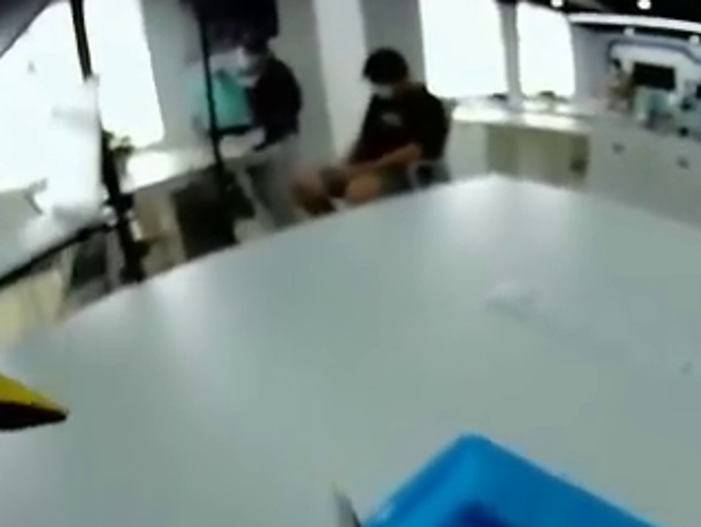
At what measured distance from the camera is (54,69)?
2.862 meters

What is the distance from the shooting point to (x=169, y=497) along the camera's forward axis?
295mm

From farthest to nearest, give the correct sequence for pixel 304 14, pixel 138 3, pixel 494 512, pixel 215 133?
1. pixel 304 14
2. pixel 138 3
3. pixel 215 133
4. pixel 494 512

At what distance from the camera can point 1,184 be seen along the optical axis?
114.49 inches

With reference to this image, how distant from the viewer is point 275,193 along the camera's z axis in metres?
2.248

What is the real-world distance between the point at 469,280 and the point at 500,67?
4.860 meters

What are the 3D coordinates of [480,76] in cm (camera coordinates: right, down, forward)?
(133.1, -202.8, 455.5)

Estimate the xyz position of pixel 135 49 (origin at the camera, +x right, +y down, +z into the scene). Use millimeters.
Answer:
(-1666, -1798, 3211)

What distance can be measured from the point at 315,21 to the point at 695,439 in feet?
13.201

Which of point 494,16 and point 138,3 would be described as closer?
point 138,3

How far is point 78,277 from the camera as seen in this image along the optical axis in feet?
6.463

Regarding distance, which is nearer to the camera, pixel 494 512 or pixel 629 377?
pixel 494 512

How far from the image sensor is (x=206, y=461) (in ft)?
1.076

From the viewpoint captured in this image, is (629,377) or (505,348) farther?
(505,348)

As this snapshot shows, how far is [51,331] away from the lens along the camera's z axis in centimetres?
60.4

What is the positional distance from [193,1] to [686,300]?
6.197 feet

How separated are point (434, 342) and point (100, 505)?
340 millimetres

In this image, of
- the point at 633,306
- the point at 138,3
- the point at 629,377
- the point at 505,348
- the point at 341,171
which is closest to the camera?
the point at 629,377

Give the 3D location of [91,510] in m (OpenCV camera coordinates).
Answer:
(-0.203, 0.178, 0.283)

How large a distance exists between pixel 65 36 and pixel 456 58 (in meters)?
3.517

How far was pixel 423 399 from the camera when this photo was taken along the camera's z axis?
0.373m

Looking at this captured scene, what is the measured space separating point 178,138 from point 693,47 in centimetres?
545.9

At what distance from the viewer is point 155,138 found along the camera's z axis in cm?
351.2
